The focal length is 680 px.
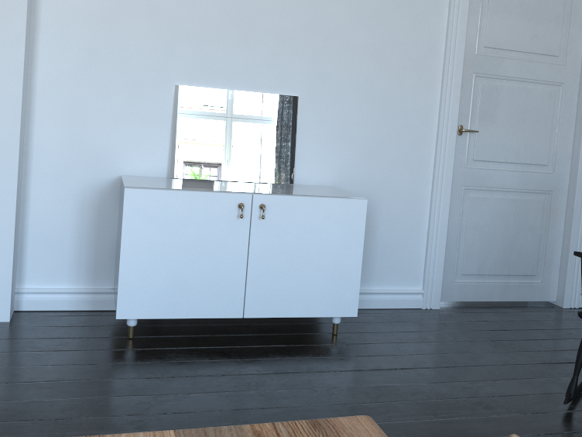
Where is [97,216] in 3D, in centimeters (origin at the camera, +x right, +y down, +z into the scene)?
(-103, -1, 368)

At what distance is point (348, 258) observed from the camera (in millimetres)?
3502

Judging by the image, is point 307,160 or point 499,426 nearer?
point 499,426

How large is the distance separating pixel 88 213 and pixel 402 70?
77.5 inches

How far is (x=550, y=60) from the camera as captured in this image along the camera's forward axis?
14.2ft

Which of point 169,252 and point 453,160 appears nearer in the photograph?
point 169,252

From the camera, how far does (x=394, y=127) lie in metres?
4.05

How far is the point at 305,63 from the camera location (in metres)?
3.84

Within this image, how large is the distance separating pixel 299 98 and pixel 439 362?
5.33 ft

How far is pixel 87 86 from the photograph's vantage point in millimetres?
3555

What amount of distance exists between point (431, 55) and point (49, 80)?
2.18 m

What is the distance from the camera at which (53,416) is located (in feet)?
8.19

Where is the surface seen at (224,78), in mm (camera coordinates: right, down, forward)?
(-366, -774, 3737)

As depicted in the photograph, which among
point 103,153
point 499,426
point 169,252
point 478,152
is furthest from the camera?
point 478,152

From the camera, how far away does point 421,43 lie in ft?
13.2

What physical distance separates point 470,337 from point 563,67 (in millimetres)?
1920

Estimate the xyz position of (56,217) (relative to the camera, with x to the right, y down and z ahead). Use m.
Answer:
(-1.23, -0.01, 3.63)

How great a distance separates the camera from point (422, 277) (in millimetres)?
4266

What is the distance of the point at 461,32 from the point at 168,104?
1812 mm

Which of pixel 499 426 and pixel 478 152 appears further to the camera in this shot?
pixel 478 152

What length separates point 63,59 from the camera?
11.5 ft

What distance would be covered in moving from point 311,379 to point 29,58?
2118 mm

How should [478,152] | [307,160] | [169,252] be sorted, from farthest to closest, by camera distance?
[478,152] → [307,160] → [169,252]
